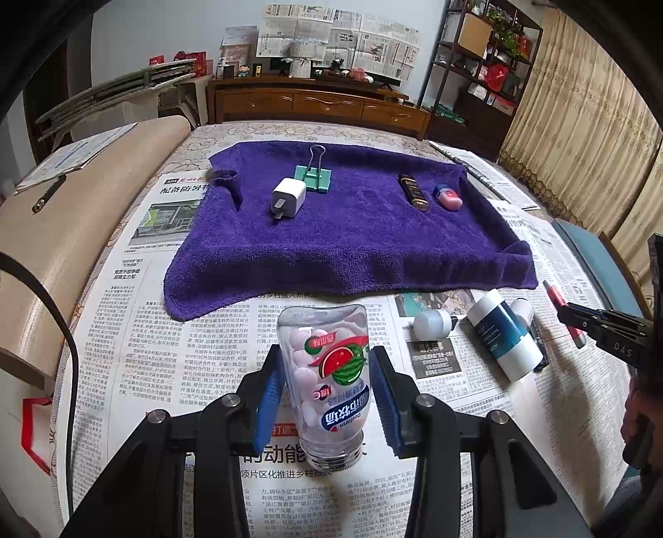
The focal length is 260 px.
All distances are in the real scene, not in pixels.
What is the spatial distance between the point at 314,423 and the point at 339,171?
30.3 centimetres

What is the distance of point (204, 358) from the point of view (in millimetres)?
148

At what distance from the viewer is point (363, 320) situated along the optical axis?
10.1cm

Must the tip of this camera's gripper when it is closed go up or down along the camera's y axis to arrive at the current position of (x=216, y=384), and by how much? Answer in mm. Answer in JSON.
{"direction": "down", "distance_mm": 25}

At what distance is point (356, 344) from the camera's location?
9.5 centimetres

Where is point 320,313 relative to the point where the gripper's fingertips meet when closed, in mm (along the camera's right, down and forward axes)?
(-3, -25, -30)

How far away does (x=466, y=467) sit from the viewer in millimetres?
120

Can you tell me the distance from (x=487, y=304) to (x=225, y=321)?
0.647 ft

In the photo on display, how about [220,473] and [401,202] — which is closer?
[220,473]

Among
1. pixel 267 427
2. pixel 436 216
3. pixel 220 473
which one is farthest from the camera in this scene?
pixel 436 216

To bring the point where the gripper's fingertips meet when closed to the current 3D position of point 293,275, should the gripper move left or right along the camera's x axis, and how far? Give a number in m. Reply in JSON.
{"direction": "left", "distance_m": 0.023}

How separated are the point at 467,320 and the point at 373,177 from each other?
0.735 feet

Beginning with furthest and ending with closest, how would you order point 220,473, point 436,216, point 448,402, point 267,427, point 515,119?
point 515,119 > point 436,216 > point 448,402 > point 267,427 > point 220,473

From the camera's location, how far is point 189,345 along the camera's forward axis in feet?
0.493

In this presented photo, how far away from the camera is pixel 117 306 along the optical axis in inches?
6.06

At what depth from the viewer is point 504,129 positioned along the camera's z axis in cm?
181.4

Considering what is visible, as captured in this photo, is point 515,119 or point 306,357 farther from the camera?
point 515,119

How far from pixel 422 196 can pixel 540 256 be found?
0.737 ft

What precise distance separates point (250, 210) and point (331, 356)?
194 mm

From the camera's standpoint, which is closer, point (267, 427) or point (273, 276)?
point (267, 427)

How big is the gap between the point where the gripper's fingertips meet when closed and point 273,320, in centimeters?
5.7

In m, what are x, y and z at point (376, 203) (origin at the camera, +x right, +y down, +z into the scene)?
(0.055, -0.095, 0.274)

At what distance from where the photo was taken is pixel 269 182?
10.67 inches

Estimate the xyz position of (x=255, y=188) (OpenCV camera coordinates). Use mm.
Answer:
(-81, -111, 261)

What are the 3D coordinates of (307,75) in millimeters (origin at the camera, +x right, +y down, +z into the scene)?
(-150, -1602, 1423)

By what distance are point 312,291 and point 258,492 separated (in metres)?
0.143

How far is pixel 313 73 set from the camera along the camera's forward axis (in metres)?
1.428
